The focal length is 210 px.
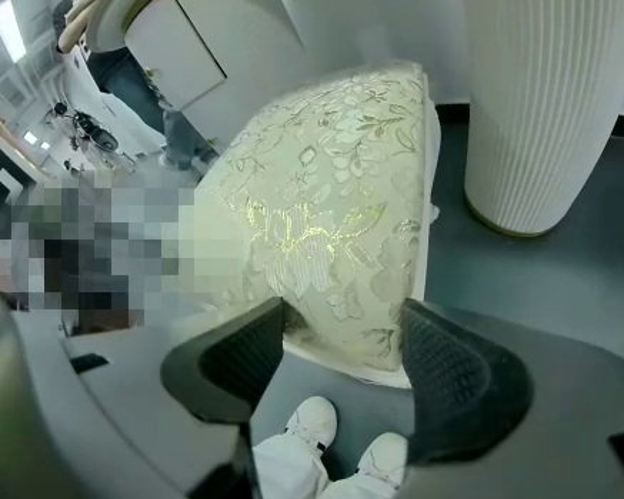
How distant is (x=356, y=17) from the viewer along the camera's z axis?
421 millimetres

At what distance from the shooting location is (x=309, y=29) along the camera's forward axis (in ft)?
1.687

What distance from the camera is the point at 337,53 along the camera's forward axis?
0.567 metres

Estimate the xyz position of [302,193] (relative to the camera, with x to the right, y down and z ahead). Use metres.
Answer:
(-0.006, -0.032, 0.123)

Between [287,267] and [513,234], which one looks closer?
[287,267]

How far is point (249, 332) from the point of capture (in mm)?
77

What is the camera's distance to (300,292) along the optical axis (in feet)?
0.358

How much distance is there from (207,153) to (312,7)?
0.972 meters

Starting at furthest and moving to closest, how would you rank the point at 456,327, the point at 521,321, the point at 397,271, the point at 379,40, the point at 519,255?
the point at 379,40 → the point at 519,255 → the point at 521,321 → the point at 397,271 → the point at 456,327

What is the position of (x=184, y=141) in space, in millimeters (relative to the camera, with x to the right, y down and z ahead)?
(-696, -535, 991)

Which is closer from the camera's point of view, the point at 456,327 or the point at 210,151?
the point at 456,327

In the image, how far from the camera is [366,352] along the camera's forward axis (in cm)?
9.3

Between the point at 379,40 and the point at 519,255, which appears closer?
the point at 519,255

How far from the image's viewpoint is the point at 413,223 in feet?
0.321

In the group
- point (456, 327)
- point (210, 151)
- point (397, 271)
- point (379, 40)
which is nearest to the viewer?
point (456, 327)

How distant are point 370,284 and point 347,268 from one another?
13 mm

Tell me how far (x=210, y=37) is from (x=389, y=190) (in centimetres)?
47.1

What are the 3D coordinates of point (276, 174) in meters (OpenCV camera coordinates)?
(-0.024, -0.048, 0.135)

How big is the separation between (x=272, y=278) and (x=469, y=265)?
48.7cm

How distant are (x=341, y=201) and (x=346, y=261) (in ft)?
0.105

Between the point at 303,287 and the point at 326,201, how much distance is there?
0.046m

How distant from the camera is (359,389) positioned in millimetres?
453

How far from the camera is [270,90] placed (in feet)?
1.329
